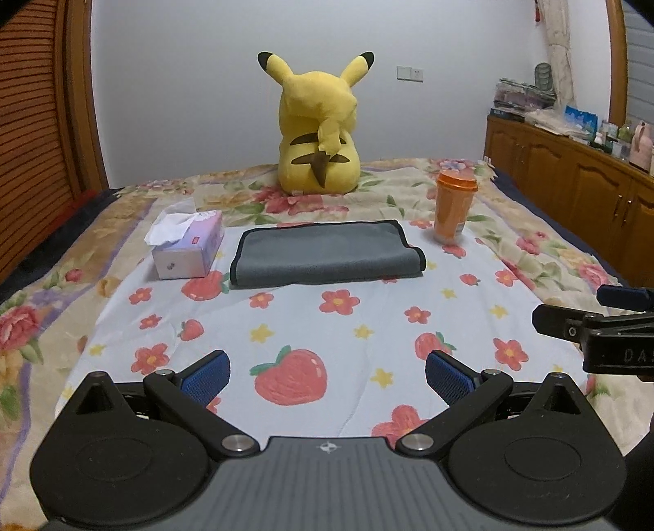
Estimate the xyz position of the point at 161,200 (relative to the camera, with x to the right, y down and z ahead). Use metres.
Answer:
(-0.494, -0.240, 0.768)

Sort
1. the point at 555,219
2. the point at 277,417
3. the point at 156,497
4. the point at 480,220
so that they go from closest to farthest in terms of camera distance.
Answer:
the point at 156,497 < the point at 277,417 < the point at 480,220 < the point at 555,219

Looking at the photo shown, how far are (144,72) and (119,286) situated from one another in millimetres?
1604

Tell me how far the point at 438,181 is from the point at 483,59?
1.701 meters

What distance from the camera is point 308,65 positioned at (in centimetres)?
135.9

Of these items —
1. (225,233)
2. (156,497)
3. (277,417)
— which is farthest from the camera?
(225,233)

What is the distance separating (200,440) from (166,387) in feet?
0.094

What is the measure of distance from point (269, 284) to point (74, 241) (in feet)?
1.794

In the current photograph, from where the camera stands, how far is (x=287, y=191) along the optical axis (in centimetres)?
80.0

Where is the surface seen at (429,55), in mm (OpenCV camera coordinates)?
(588, -1353, 1360)

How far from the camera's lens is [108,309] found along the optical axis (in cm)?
37.1

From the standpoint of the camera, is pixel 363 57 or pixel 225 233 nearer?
pixel 225 233

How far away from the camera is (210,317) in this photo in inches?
14.68

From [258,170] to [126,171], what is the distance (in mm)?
1217

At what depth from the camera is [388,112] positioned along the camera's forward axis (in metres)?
1.572

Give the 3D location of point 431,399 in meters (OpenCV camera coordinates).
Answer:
(0.101, 0.117, 0.278)

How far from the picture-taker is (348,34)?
49.87 inches

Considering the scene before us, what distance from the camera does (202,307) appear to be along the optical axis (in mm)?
389

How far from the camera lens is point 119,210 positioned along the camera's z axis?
0.682m

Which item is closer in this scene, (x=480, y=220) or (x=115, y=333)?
(x=115, y=333)

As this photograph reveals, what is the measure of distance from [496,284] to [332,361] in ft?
0.999

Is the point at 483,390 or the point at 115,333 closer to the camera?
the point at 483,390

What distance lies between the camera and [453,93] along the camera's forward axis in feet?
4.943
